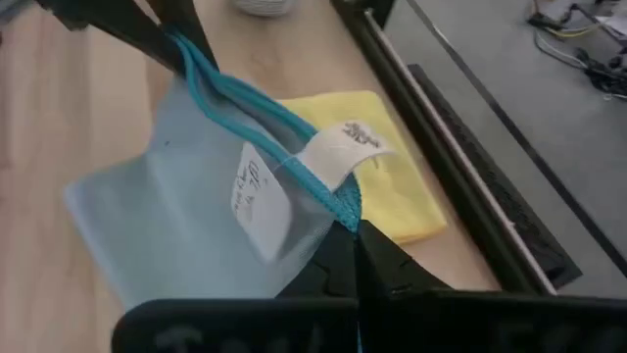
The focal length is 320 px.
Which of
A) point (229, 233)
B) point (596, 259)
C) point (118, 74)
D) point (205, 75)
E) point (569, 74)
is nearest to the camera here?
point (205, 75)

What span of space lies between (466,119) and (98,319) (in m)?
1.710

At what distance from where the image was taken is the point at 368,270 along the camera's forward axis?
0.076m

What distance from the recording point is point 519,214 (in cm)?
61.4

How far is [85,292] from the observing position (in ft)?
0.603

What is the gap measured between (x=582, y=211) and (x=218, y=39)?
1724 mm

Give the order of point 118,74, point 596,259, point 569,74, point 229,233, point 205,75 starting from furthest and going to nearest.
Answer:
point 569,74 > point 596,259 > point 118,74 > point 229,233 > point 205,75

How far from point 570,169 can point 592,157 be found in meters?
0.204

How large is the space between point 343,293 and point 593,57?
110.87 inches

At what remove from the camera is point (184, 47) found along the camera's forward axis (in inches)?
6.60

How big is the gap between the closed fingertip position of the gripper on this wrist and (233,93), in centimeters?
10.1

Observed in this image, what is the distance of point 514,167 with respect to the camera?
1476 millimetres

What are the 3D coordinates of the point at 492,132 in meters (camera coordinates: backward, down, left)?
(-1.575, -0.225, -0.889)

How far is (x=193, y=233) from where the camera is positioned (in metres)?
0.205

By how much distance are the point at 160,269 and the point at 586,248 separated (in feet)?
5.470

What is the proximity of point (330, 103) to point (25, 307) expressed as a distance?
254mm

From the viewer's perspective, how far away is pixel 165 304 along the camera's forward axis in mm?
35

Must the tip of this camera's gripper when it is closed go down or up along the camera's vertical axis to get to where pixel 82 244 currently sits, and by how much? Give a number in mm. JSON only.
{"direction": "down", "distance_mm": 23}

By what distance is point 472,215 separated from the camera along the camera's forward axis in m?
0.258

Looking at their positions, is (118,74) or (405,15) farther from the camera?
(405,15)

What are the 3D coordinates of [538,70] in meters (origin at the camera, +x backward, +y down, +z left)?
(-1.961, -0.672, -1.399)

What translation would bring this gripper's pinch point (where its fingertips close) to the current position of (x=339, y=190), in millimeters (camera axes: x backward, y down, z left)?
(-2, -14, 2)

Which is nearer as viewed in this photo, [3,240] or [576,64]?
[3,240]

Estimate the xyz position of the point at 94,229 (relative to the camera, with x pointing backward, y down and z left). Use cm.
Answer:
(-20.1, 3.3, 14.0)

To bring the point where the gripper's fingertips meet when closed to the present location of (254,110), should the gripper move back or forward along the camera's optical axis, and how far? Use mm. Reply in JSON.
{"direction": "forward", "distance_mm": 53}

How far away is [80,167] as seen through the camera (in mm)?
222
